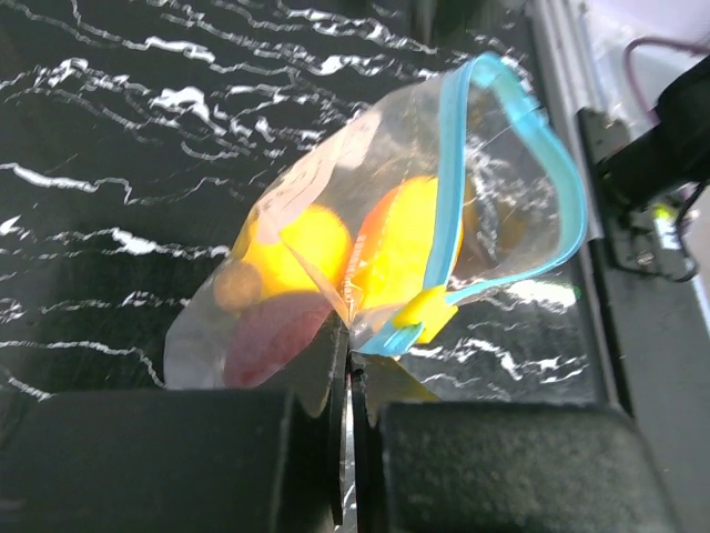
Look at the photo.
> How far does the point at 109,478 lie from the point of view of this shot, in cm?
About 3.0 cm.
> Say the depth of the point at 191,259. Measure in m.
About 0.287 m.
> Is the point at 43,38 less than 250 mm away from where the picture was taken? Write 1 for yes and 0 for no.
0
